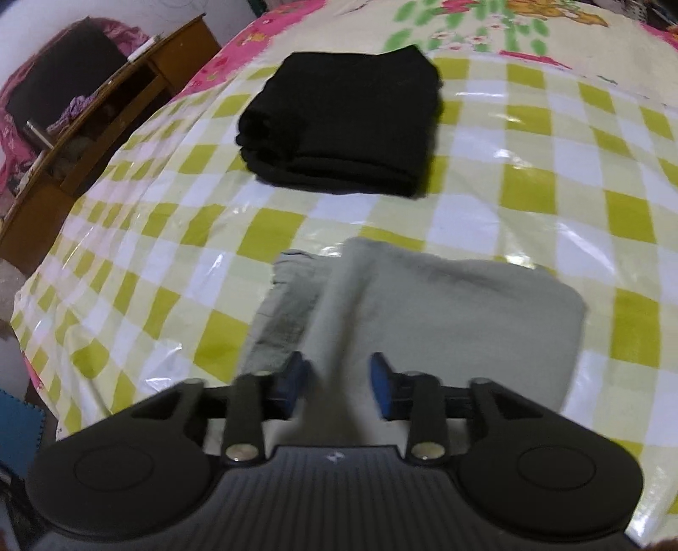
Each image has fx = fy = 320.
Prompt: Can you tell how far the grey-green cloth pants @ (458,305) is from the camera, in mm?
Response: 171 mm

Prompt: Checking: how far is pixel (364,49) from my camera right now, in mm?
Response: 451 mm

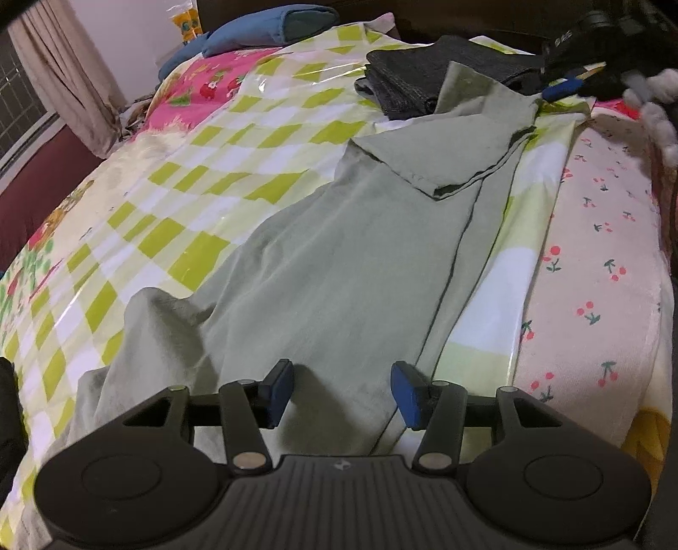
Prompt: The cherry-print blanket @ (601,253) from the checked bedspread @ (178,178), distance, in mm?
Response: 541 mm

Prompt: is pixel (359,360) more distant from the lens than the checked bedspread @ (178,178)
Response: No

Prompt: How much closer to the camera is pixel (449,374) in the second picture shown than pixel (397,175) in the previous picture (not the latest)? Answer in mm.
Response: 118 mm

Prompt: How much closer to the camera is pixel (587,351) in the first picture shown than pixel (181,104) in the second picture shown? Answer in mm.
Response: 476 mm

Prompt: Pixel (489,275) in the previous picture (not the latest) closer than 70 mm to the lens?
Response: No

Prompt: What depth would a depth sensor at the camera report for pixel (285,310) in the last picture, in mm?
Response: 181 mm

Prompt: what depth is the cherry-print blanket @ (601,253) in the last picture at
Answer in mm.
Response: 124 mm

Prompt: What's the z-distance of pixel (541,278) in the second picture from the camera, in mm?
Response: 140 mm

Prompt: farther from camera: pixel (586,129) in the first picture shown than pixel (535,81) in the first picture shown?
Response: No

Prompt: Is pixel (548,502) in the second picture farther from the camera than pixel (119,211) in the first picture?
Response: No

